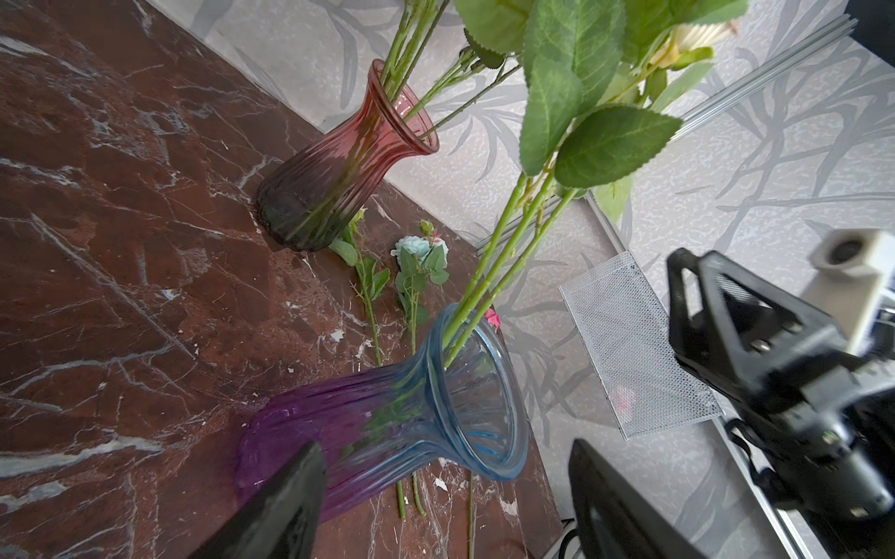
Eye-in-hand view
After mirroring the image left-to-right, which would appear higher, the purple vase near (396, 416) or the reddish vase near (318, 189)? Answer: the reddish vase
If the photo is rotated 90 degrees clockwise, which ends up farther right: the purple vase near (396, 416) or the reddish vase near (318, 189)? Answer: the reddish vase
